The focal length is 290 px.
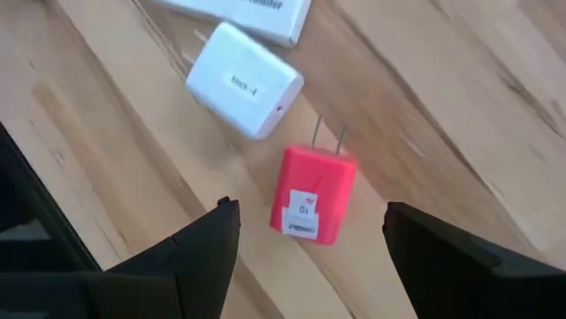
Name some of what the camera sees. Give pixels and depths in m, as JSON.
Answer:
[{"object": "white cube", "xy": [243, 80], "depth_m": 0.129}, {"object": "pink cube", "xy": [319, 195], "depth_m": 0.123}]

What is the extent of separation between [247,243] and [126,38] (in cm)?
14.4

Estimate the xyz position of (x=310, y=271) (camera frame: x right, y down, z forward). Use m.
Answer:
(0.013, 0.063, 0.162)

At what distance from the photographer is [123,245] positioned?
190 mm

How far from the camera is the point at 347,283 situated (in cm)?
15.8

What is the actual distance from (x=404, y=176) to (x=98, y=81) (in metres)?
0.193

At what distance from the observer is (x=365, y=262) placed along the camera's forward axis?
15.5 cm

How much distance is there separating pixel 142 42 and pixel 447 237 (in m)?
0.185

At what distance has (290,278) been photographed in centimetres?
16.6

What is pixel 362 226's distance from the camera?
0.501 feet

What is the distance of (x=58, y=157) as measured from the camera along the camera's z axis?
19.6 cm

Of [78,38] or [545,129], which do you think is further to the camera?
[78,38]

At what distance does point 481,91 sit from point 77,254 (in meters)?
0.268

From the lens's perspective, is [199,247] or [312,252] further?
[312,252]

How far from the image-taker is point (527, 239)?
0.443 feet

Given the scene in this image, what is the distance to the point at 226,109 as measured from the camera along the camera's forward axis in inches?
5.21

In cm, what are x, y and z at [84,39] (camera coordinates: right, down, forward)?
(-12.9, -7.7, 18.0)
